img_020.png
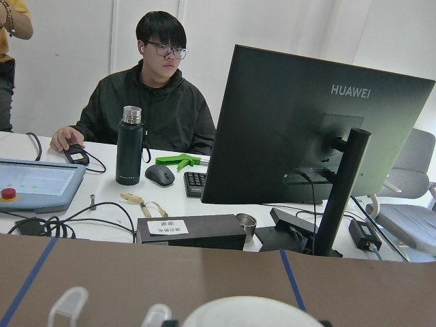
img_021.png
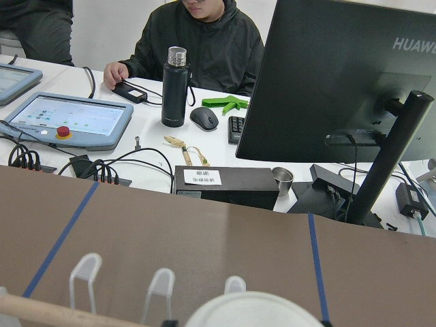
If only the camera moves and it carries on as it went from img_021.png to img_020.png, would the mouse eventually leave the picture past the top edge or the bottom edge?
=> the bottom edge
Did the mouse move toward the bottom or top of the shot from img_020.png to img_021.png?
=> top
